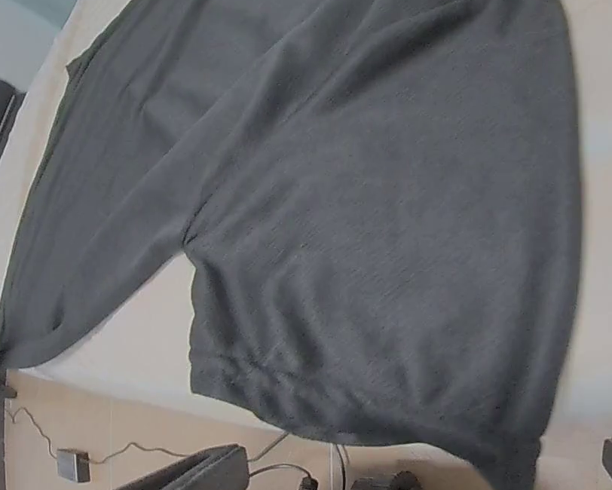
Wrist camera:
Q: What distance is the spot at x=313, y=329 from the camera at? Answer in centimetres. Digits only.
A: 13.1
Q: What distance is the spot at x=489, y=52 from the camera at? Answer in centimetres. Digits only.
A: 11.6
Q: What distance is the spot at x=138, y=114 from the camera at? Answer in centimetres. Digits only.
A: 29.4
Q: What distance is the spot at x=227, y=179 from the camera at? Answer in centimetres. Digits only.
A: 18.9
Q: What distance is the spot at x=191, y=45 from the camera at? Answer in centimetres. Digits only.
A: 26.9
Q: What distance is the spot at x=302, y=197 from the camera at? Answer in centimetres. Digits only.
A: 15.1
